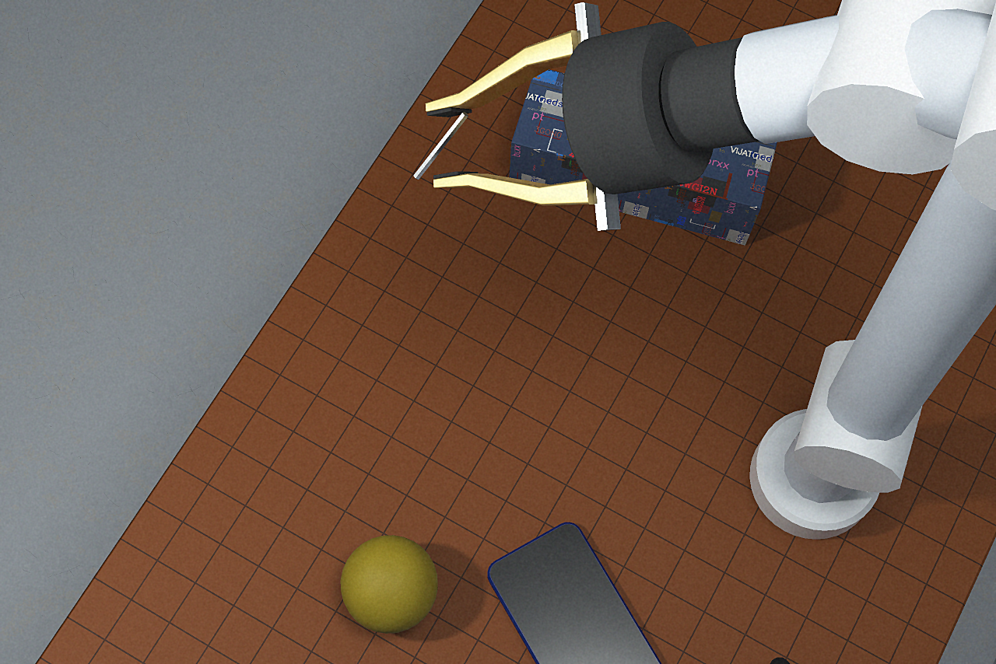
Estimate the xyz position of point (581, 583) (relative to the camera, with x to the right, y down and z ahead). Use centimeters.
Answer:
(5.9, 17.7, 104.7)

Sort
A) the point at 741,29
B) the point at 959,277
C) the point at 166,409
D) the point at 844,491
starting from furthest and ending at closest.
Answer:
the point at 166,409 → the point at 741,29 → the point at 844,491 → the point at 959,277

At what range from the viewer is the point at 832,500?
104.0 centimetres

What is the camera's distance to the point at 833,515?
1041 mm

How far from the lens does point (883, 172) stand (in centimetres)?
117.7

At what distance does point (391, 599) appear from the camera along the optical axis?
3.235 ft

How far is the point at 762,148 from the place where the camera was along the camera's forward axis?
1107 millimetres

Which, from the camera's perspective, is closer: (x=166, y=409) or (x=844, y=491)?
(x=844, y=491)

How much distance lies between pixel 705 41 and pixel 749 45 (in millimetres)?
550

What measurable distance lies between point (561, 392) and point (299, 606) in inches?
9.70

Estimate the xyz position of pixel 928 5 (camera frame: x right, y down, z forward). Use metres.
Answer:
(0.183, -0.139, 0.631)

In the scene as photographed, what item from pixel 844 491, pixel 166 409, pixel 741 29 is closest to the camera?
pixel 844 491

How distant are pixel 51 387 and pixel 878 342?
1194 mm

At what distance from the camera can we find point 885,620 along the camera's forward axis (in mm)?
1051

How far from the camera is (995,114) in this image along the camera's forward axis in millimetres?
554

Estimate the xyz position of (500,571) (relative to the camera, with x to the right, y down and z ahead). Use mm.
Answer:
(2, 170, 1049)

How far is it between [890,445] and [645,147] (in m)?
0.310

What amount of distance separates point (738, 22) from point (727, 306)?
9.97 inches

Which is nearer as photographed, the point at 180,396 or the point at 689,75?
the point at 689,75

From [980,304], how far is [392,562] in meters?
0.446

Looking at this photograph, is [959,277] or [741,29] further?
[741,29]

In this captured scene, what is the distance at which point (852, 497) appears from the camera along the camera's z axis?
1.046 meters

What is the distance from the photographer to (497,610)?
1047mm
